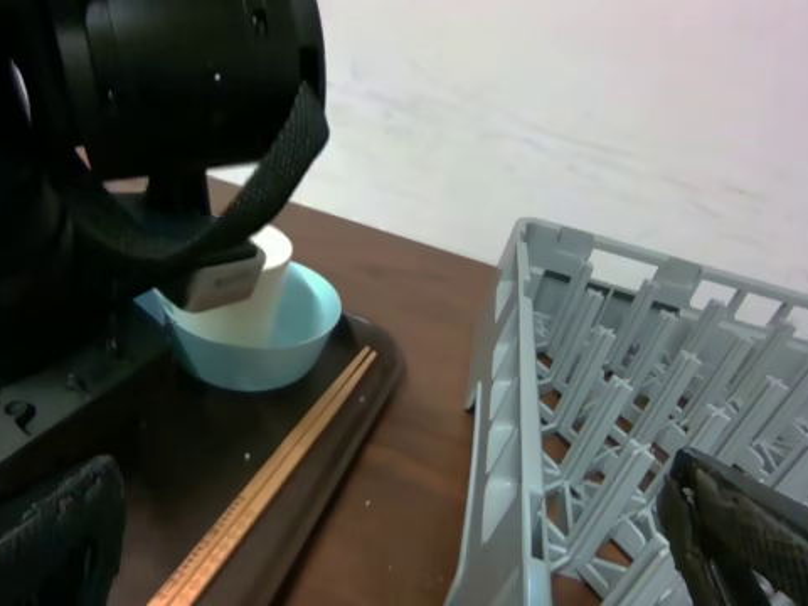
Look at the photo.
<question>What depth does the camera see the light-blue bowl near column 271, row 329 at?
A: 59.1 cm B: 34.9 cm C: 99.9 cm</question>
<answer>B</answer>
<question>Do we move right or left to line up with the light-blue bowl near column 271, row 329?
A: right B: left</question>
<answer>B</answer>
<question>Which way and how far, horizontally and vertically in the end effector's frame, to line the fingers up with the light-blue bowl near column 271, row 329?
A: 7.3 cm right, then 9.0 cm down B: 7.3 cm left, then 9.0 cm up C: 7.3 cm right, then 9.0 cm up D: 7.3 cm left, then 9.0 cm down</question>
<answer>D</answer>
